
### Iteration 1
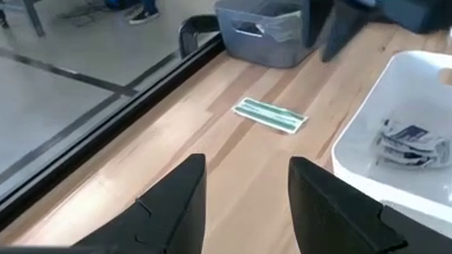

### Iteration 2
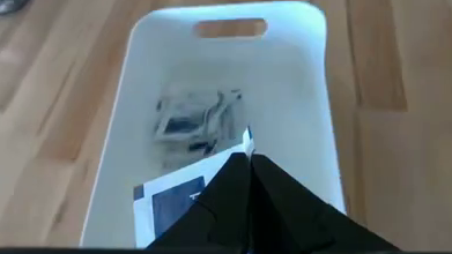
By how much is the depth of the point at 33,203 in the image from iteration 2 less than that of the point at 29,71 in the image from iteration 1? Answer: 2405 mm
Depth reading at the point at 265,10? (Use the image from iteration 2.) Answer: 271 mm

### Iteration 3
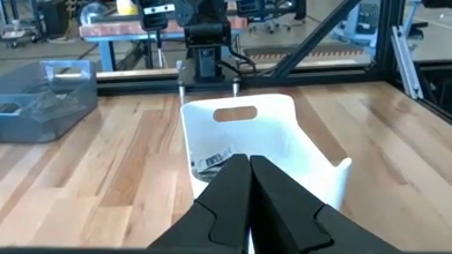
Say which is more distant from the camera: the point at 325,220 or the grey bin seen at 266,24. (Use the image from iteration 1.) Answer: The grey bin seen at 266,24
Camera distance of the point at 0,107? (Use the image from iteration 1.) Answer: 2326 mm
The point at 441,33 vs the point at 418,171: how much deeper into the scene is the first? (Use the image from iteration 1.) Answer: 212 mm
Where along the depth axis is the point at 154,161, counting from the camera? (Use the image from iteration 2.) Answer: 293 mm
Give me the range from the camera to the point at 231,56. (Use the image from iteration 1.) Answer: 590 mm
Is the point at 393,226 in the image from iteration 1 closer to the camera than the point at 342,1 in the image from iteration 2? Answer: Yes
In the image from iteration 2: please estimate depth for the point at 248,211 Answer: 75 mm
